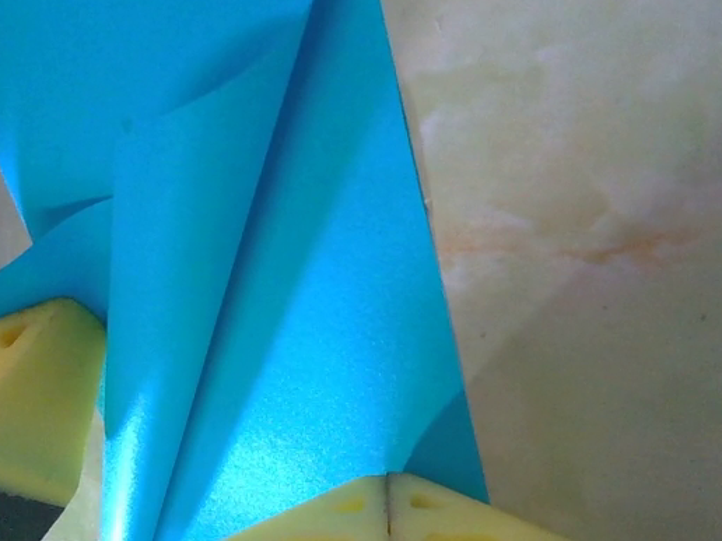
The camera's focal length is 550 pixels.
Seen from the camera, the point at (x=199, y=382) lies at a depth of 0.109 meters.
The distance between the lens and the point at (x=284, y=49) is 0.079 meters.
Judging by eye, the point at (x=230, y=266) is 0.096 meters from the camera.
In this image, the depth of the point at (x=452, y=59) is roughly 0.068 meters.
